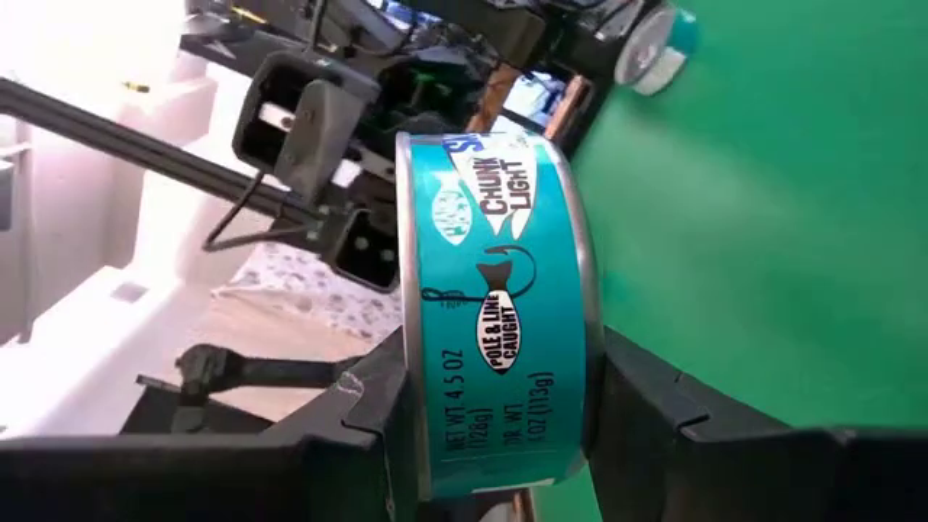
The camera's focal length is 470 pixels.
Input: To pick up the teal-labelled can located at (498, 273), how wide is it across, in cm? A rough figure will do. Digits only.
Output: 3
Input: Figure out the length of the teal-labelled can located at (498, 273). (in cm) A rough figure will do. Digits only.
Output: 7
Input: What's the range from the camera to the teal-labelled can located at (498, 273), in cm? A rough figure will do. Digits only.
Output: 8
